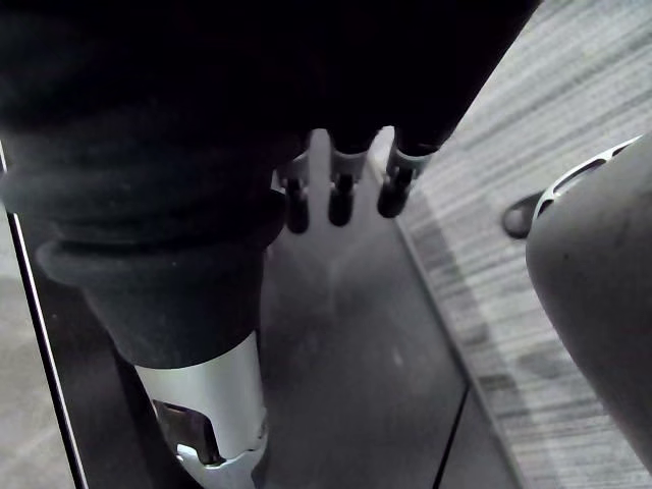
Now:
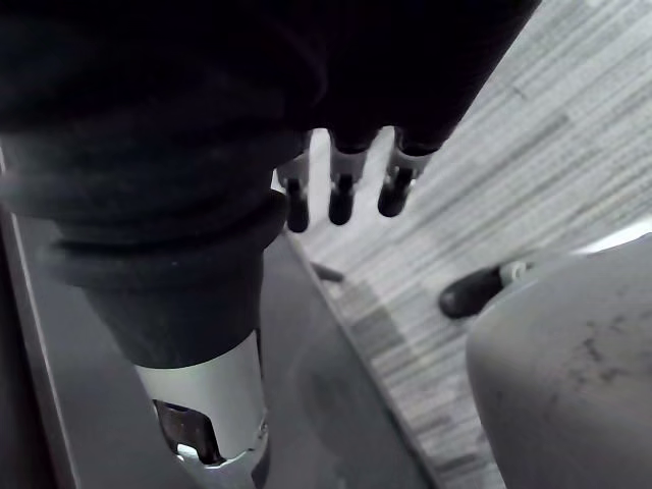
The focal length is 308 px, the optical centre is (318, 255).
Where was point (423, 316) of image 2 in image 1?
[480, 233]
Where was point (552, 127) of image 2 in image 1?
out of view
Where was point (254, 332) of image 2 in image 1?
on the gripper
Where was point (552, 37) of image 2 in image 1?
out of view
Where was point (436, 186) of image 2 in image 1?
[527, 81]
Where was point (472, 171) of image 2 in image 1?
[576, 62]
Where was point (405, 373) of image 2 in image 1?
[450, 289]
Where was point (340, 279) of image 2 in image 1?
hidden
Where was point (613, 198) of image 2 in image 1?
out of view
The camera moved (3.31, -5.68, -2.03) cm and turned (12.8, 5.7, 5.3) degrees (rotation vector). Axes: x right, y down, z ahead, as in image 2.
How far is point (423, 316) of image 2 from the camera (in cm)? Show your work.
In image 1: (480, 233)
Lens distortion: small
Without the rotation = (480, 233) rotated by (-12.8, -5.7, -5.3) degrees = (444, 289)
Shift in y = 289 - 316 = -27 px
Pixels from centre = 289 - 255 = 34 px
Depth = (focal length × move down - pixels from centre × move ahead) / shift = (308 × (-5.68) - 34 × (-2.03)) / (-27) = (-1749.44 - (-69.02)) / (-27) = -1680.42 / (-27) = 62.2 cm
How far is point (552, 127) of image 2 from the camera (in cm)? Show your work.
In image 1: out of view, so can't triangulate
Depth ≈ 53.8 cm
